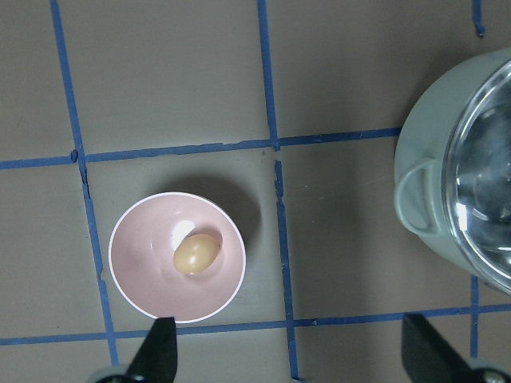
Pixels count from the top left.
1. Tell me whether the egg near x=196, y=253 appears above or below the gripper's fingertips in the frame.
above
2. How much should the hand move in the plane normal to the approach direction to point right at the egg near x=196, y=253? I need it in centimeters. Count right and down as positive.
[-8.7, 4.4]
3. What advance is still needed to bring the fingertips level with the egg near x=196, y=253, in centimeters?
27.0
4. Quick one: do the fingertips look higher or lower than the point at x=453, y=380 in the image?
higher
